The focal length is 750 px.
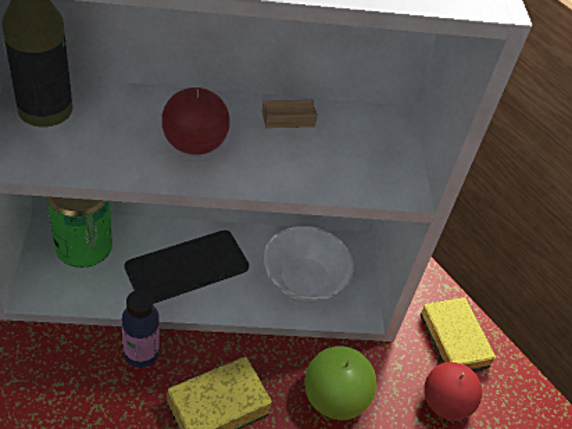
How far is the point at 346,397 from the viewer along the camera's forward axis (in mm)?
842

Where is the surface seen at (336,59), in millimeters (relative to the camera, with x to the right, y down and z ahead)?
(57, -174, 840)

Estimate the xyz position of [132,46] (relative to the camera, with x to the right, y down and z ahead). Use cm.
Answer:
(-16.9, -18.5, 82.1)

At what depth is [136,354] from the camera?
34.69 inches

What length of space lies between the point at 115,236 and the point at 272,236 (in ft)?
0.700

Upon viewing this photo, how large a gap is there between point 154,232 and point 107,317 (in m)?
0.146

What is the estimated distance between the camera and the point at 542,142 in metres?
1.264

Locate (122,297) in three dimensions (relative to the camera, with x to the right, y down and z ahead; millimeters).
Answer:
(-206, 105, 946)

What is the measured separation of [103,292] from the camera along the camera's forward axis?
0.948 meters

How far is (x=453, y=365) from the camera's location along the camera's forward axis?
0.894 metres

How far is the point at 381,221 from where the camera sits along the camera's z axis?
3.346ft

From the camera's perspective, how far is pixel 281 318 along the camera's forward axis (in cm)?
95.6

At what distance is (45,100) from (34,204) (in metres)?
0.282

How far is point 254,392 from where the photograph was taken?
863 millimetres

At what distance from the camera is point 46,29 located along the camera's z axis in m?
0.714
